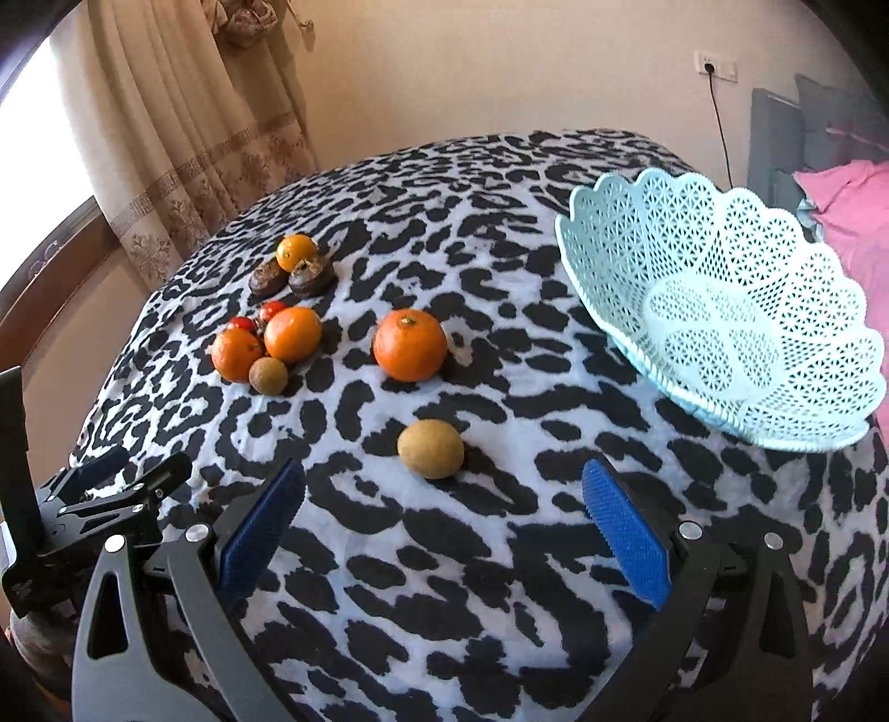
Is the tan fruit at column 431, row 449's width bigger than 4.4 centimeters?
No
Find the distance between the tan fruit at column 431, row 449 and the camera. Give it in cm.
I'd estimate 13.9 centimeters.
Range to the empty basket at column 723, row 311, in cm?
The depth is 16.1 centimeters.
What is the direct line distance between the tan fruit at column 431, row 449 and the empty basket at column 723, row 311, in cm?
About 19.8 centimeters.
